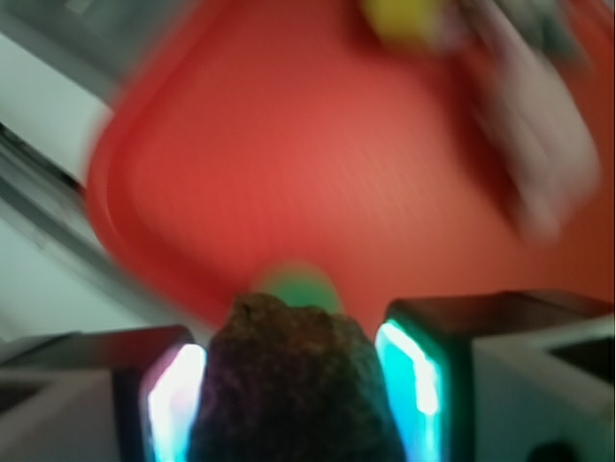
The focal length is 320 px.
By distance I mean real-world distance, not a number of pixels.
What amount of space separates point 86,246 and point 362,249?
5.36 inches

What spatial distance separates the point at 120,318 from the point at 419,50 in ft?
0.649

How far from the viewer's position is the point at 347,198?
15.3cm

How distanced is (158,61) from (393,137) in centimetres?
11.4

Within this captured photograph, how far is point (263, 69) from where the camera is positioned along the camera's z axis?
15.1 cm

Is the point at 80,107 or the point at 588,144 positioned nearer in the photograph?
the point at 588,144

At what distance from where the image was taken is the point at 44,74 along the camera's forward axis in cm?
15.2

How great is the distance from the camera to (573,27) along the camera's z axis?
0.148 meters

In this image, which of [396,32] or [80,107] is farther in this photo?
[80,107]

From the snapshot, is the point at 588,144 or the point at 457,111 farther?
the point at 457,111

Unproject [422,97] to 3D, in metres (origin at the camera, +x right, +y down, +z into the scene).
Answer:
(0.063, -0.067, 0.150)

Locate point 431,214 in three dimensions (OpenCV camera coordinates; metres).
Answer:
(0.067, -0.010, 0.152)

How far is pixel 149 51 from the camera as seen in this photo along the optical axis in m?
0.152

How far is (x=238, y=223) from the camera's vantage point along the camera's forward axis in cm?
15.4

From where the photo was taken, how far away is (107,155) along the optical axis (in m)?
0.141

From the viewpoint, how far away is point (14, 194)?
0.150 meters

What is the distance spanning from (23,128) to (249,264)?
13.8cm
